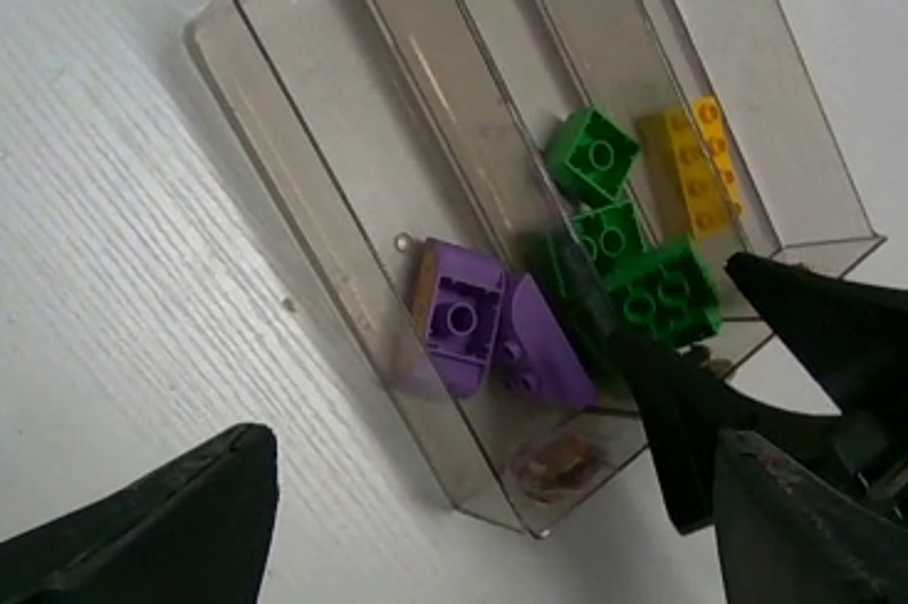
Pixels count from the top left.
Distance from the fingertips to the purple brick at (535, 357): 255 mm.
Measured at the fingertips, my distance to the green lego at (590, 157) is 299 mm.
